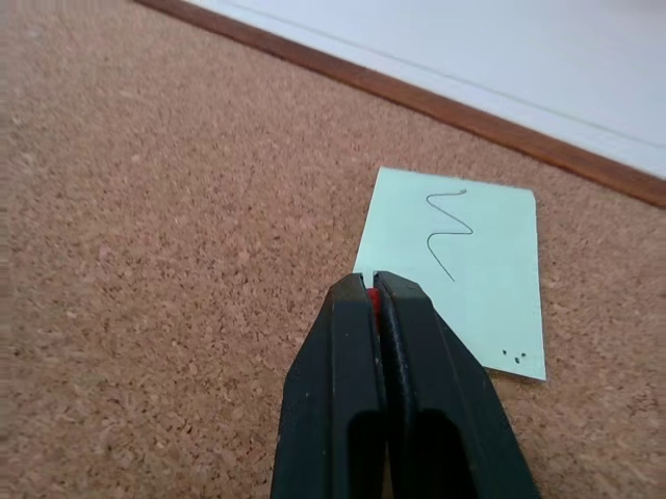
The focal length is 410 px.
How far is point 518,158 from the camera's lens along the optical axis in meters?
0.166

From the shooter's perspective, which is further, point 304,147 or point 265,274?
point 304,147

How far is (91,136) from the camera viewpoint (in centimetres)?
15.4

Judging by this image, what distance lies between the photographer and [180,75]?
7.42 inches

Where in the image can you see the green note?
(458, 270)

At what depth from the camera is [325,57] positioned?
207 mm

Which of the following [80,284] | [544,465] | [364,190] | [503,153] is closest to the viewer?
[544,465]

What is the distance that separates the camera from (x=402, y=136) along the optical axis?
169 millimetres

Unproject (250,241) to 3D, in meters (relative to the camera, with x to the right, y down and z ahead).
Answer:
(-0.023, -0.002, 0.126)

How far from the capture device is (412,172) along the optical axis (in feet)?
0.505

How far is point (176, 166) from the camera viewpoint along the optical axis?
0.146 meters

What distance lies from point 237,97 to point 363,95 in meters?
0.058

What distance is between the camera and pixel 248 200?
0.137m

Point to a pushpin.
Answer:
[372,297]

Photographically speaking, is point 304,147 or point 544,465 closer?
point 544,465

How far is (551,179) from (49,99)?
0.678 ft

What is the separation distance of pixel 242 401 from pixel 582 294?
10.3cm

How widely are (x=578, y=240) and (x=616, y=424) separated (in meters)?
0.063

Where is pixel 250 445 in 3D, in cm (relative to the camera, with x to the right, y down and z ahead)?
(-1.7, 4.3, 8.8)
